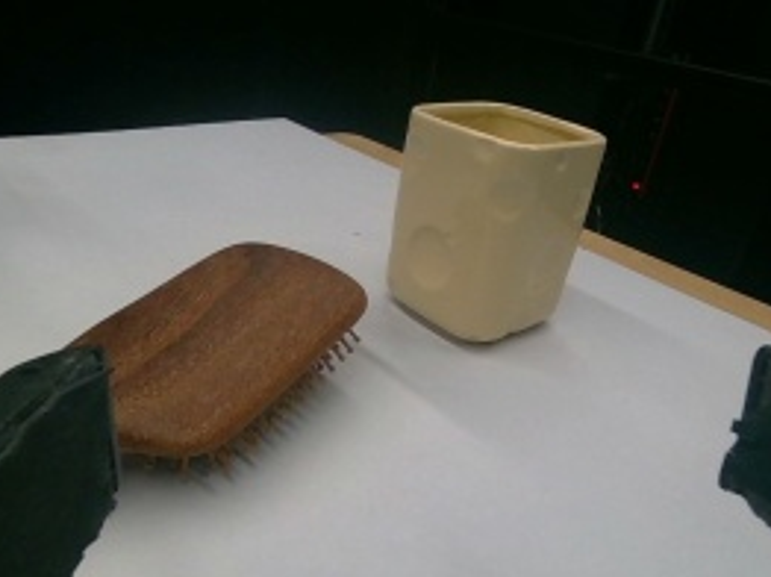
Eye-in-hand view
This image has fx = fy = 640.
To grasp the cup, the gripper must open about 9.6 centimetres.
The distance between the lens and the cup is 28.8 centimetres.
The hairbrush is at a depth of 23.5 centimetres.
